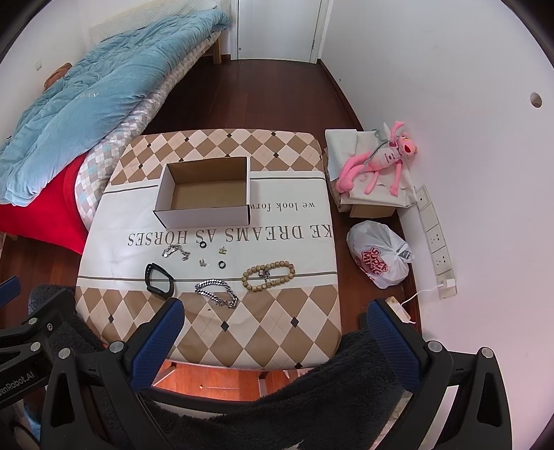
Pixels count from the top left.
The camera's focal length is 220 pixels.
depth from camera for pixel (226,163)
436 mm
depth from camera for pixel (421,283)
734 mm
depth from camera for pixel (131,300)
335 mm
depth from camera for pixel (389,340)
78 mm
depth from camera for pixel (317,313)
362 mm
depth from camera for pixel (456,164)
540 mm
